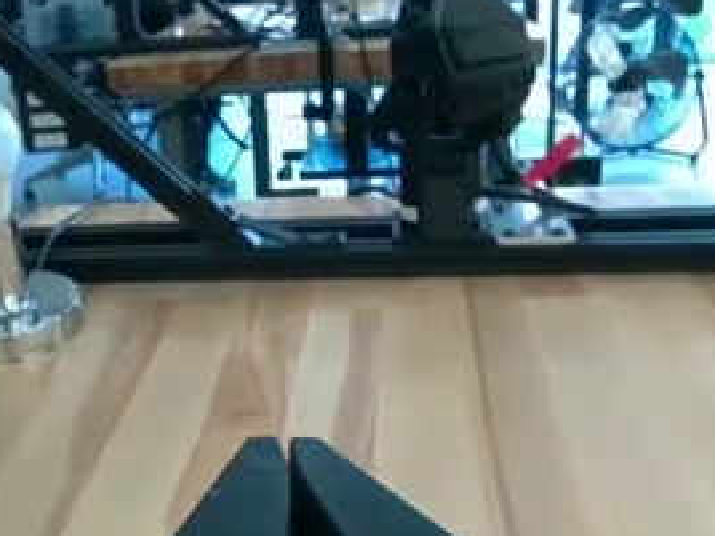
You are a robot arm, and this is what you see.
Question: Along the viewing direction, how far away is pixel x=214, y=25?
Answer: 1772 millimeters

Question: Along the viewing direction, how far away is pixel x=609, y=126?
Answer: 3710 millimeters

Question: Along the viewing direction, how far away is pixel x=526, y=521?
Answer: 360 millimeters

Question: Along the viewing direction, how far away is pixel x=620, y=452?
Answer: 405 millimeters

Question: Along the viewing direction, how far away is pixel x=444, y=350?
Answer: 500 millimeters

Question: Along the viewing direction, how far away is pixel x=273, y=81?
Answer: 1581 millimeters

